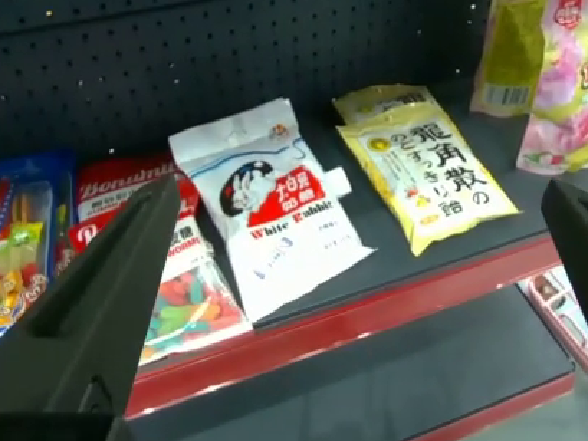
Question: Estimate, in the real 3D scene, the distance from the surface at 403,405 to the snack bags located at 286,221.
Options: 45.9 centimetres | 86.1 centimetres
Answer: 45.9 centimetres

Question: Estimate, in the real 3D scene, the distance from the surface at 538,440 to the surface at 216,130.
Options: 76.4 centimetres | 130.4 centimetres
Answer: 76.4 centimetres

Question: Estimate, in the real 3D scene, the distance from the surface at 434,341 to the surface at 109,125.
Options: 20.7 centimetres | 35.8 centimetres | 62.0 centimetres | 12.0 centimetres
Answer: 62.0 centimetres

Question: Estimate, in the real 3D scene, the distance from the surface at 446,22 to the surface at 430,50.
Options: 4.1 centimetres | 7.3 centimetres
Answer: 4.1 centimetres

Question: What's the difference between how far the surface at 403,405 is and how far the surface at 430,50 is from the camera?
Options: 47.2 centimetres | 13.7 centimetres | 25.4 centimetres | 87.6 centimetres
Answer: 13.7 centimetres

